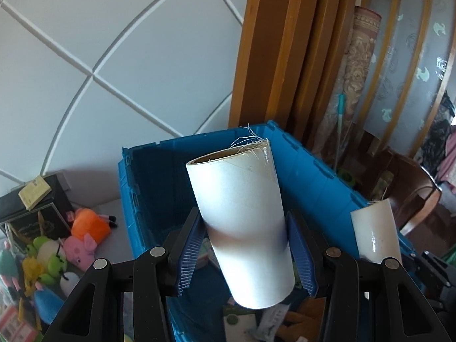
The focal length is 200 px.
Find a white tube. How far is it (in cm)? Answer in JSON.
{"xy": [234, 183], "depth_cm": 9.6}
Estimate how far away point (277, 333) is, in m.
0.324
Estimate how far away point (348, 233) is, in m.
0.394
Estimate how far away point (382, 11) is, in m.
0.800
